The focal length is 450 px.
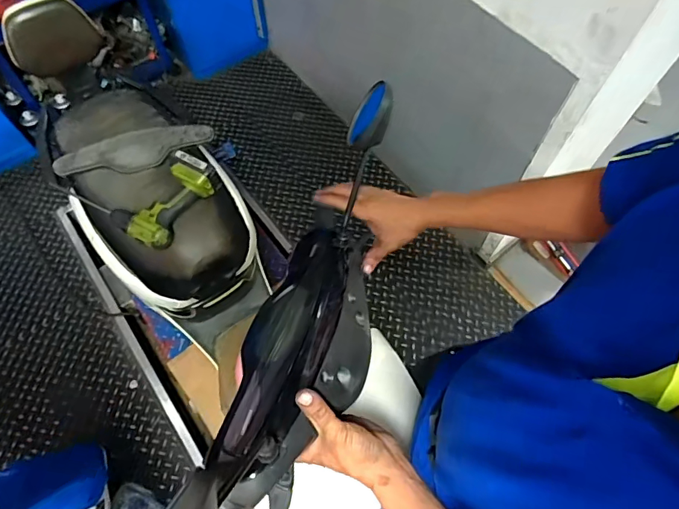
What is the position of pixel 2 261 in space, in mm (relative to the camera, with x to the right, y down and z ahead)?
(-1347, 28, 1805)

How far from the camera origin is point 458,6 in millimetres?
1247

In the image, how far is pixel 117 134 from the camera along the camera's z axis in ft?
3.382

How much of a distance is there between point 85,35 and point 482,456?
1139 millimetres

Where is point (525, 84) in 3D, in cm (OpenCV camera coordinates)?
(56.9, -51.9, 138.0)

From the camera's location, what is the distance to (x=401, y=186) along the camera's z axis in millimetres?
1986

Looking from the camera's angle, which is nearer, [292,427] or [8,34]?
[292,427]

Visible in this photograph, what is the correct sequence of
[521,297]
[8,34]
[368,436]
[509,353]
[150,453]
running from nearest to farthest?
[509,353], [368,436], [8,34], [150,453], [521,297]

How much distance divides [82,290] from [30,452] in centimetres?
57.3

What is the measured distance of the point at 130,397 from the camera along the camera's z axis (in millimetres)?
1587

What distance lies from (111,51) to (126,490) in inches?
71.84

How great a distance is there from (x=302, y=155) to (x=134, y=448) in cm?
136.0

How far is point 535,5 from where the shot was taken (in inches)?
48.38

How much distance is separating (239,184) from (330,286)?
1474 mm

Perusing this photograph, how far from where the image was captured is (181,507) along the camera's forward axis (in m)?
0.263

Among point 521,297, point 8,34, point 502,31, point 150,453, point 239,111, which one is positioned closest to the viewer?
point 8,34

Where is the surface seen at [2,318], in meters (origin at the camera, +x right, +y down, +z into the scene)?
(-1.270, 0.240, 1.702)

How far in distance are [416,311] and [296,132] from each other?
1.043 metres

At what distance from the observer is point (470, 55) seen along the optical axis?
54.82 inches

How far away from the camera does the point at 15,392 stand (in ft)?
5.205

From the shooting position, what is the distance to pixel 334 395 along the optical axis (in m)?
0.541

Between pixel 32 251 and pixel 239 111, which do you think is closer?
pixel 32 251
